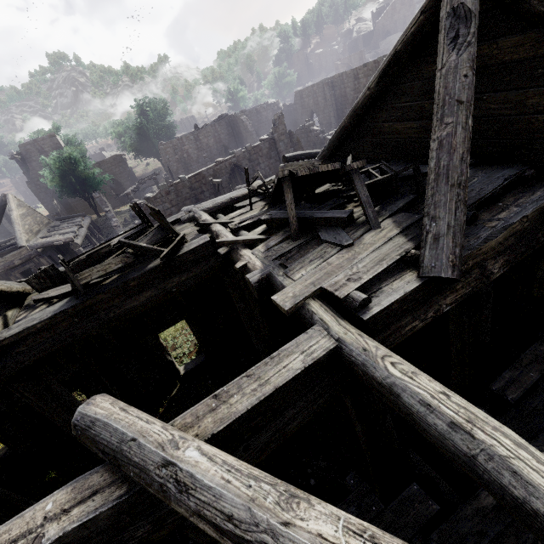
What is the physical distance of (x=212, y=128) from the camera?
121ft

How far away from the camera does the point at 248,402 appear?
2.63 m

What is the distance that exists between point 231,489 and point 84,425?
5.71ft

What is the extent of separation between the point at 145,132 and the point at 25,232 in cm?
3448

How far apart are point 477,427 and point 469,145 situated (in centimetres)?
315

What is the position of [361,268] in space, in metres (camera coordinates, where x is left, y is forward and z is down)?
(-1.18, 3.56, -0.05)

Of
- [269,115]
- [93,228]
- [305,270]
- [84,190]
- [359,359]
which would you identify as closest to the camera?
[359,359]

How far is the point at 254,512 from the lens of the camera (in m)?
1.59

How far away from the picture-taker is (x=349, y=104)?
105 ft

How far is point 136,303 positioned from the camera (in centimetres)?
570

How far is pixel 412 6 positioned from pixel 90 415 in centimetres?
11503

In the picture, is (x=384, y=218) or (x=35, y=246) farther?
(x=35, y=246)

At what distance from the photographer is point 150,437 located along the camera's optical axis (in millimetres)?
2203

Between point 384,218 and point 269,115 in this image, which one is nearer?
point 384,218

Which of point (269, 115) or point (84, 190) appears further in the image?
point (269, 115)

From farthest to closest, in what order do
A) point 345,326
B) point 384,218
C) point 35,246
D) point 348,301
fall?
point 35,246 > point 384,218 > point 348,301 > point 345,326

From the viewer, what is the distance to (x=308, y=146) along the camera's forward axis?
27016 millimetres

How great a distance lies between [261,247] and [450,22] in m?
4.09

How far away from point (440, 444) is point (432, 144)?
3.34 metres

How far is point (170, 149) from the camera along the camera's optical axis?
34.7 m

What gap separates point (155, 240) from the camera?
632cm

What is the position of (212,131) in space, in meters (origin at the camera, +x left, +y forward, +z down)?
(8.14, 36.94, -19.10)

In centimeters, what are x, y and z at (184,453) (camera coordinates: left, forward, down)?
(65, 201, 134)
